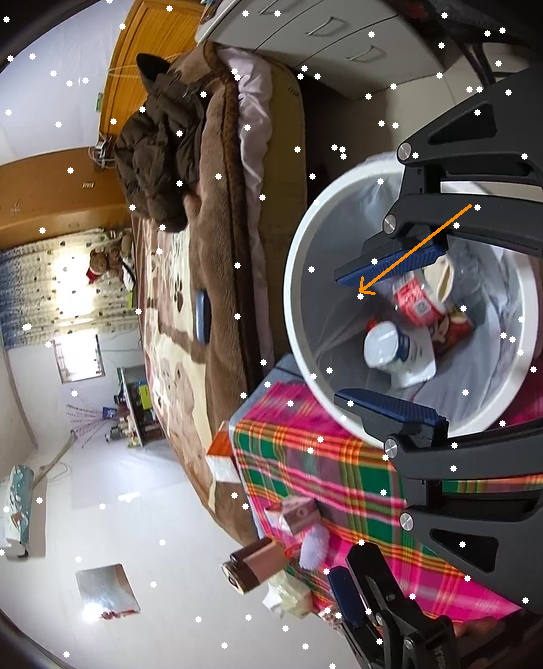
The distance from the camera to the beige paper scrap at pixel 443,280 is 170 millimetres.
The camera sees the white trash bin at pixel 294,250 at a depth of 251 millimetres.
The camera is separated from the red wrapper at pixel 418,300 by 219 millimetres.
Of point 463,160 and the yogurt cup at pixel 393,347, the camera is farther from the yogurt cup at pixel 393,347.
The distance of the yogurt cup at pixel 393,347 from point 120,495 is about 2249 millimetres.
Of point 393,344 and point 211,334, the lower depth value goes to point 393,344.
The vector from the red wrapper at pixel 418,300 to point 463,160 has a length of 198 millimetres.
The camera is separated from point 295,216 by 561 millimetres.
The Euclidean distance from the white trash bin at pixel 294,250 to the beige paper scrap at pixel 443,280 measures 145 millimetres.
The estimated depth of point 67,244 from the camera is 1743 millimetres.
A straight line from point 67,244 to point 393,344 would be 2662 millimetres long.
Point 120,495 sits 1506 millimetres from the camera.
